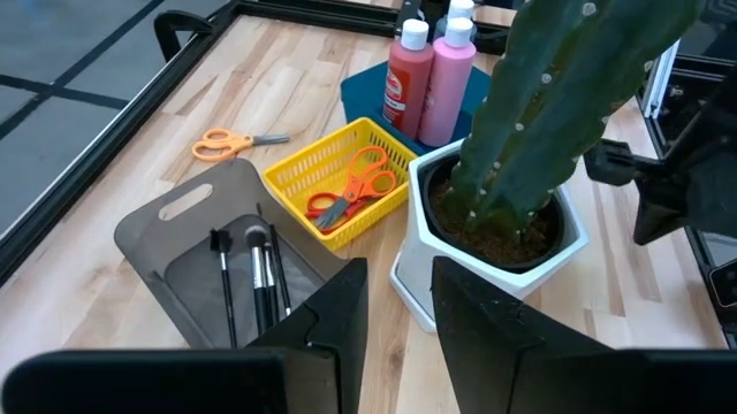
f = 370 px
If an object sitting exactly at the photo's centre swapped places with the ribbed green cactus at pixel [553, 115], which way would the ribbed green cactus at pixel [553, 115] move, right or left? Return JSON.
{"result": "left"}
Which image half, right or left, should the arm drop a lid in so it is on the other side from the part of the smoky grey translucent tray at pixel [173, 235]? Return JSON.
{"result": "right"}
